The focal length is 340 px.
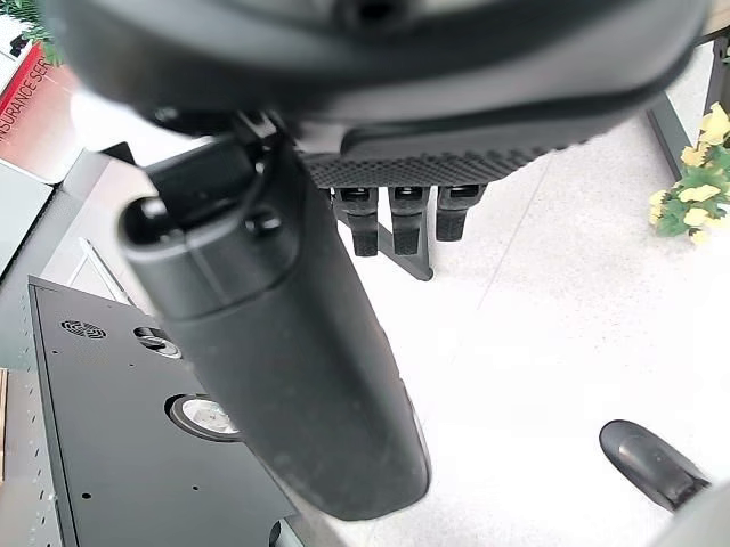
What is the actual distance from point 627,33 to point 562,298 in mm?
561

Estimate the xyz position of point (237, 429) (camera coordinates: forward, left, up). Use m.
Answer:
(0.068, 0.025, -0.029)

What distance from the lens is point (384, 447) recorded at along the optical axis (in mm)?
73

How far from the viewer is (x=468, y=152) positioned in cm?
7.4

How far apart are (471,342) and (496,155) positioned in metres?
0.542

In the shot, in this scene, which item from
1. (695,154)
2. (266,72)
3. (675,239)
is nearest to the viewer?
(266,72)

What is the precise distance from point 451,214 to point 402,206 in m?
0.023

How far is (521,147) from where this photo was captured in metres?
0.071

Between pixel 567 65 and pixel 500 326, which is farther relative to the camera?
pixel 500 326

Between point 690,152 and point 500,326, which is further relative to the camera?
point 500,326

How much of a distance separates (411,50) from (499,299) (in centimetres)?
58.6

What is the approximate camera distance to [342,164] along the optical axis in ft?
0.291

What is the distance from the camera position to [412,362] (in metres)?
0.631

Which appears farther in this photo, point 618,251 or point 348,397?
point 618,251

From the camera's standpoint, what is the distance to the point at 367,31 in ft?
0.142

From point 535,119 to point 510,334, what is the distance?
1.806 ft

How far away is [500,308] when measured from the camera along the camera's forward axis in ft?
1.888

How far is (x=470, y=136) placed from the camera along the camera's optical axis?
0.211 feet

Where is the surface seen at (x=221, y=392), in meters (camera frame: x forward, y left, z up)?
(0.062, 0.025, -0.020)

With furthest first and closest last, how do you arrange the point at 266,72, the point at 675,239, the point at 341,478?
the point at 675,239, the point at 341,478, the point at 266,72

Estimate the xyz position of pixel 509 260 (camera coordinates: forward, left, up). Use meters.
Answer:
(0.598, -0.257, 0.039)

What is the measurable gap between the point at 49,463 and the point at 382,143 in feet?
2.115

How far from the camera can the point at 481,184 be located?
0.114 metres
